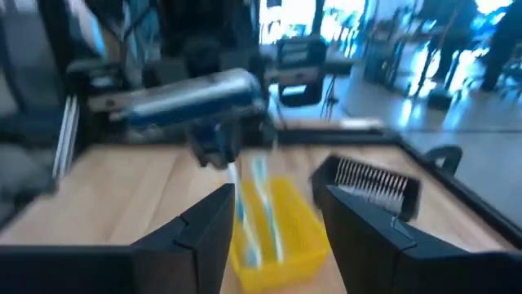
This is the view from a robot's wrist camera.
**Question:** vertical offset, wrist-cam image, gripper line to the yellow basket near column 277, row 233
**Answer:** Down by 16.5 centimeters.

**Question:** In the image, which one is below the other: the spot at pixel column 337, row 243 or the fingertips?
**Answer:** The spot at pixel column 337, row 243.

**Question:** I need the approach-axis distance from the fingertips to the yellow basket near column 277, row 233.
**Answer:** 18.5 centimeters.

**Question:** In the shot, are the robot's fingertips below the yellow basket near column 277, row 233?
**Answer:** No.

